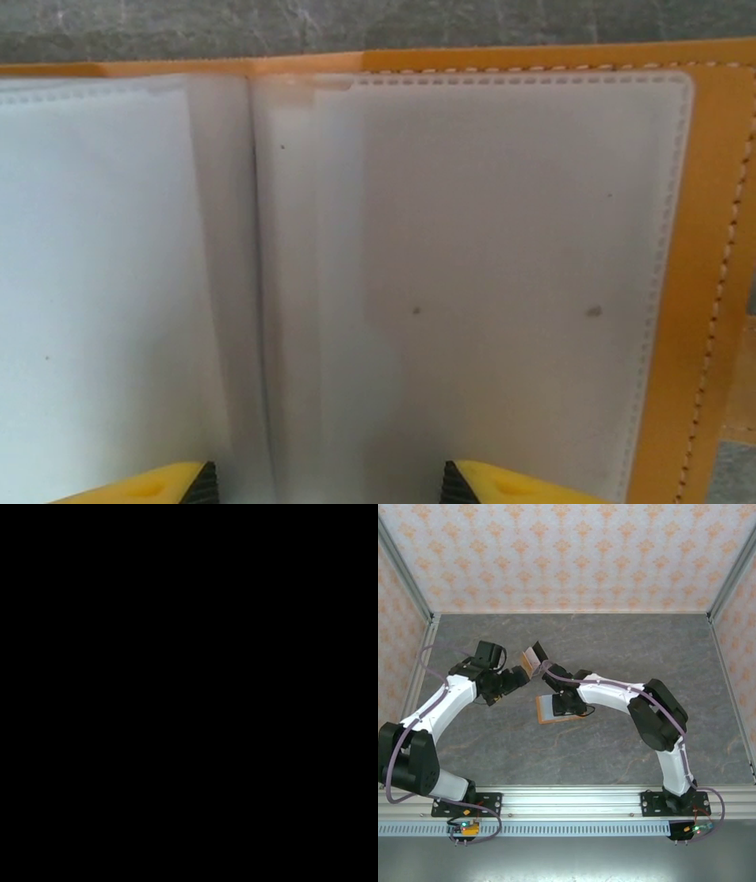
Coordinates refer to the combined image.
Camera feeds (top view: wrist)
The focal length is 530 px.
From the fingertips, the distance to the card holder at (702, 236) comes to seven centimetres.
